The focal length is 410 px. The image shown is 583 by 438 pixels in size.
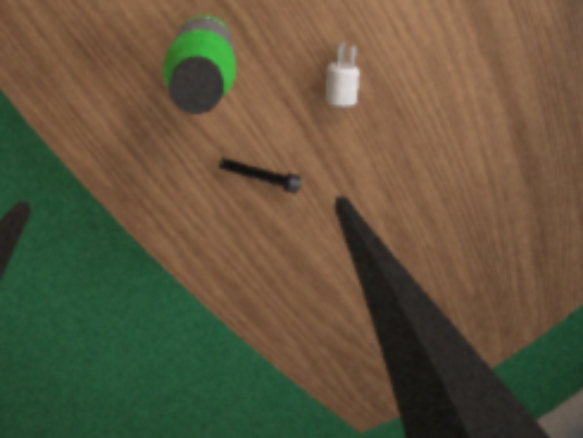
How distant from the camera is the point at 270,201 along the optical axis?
0.412 metres

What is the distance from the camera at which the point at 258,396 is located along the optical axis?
2.083m

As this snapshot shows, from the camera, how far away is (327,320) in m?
0.533

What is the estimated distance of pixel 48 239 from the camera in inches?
52.70

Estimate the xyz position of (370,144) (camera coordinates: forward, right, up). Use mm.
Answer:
(393, 77, 70)

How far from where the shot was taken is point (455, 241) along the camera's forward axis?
492 millimetres

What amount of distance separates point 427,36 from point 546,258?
414 mm

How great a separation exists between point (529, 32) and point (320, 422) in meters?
2.475

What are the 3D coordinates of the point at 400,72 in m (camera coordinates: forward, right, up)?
(0.356, 0.105, 0.128)

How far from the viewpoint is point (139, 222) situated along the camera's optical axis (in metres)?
0.404

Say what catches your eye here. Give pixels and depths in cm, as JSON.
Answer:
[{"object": "charger", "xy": [341, 79], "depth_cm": 32.3}, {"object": "bottle", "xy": [201, 74], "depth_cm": 20.2}, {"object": "bolt", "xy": [262, 174], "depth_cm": 37.7}]

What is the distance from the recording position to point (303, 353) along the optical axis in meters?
0.570

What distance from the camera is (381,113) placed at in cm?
37.6
